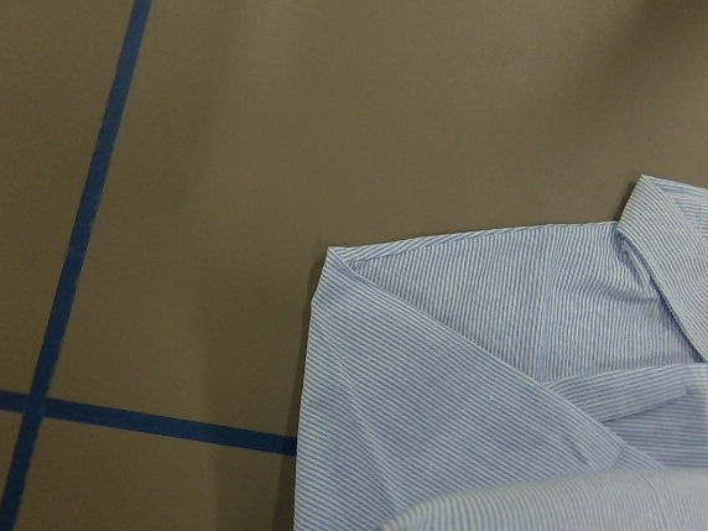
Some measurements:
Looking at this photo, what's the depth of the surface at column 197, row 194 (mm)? The depth is 328 millimetres.
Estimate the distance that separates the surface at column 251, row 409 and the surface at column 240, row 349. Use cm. My estimate is 3.3 centimetres.
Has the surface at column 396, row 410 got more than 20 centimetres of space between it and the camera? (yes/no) Yes
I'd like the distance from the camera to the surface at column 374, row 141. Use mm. 350 millimetres or so.
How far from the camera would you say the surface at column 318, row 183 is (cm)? 34.1 centimetres, roughly.
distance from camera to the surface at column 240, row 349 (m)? The surface at column 240, row 349 sits about 0.319 metres away.
